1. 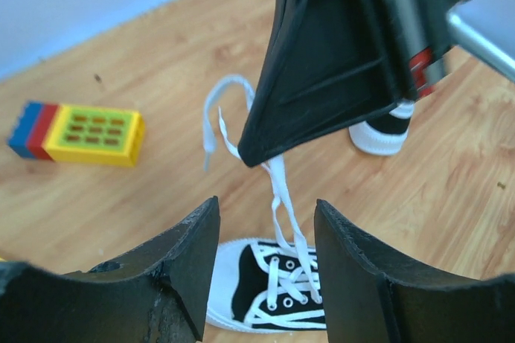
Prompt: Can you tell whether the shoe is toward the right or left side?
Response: right

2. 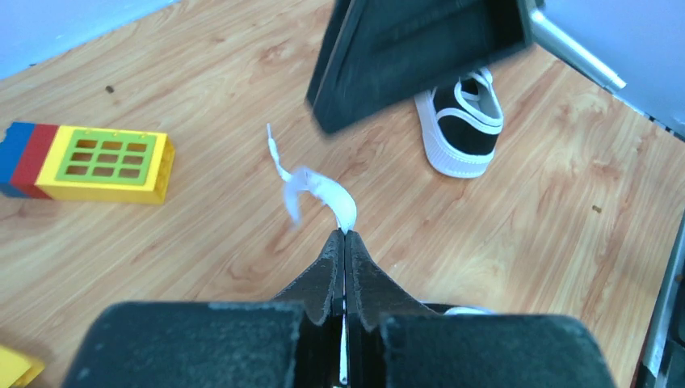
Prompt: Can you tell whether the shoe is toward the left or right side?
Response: right

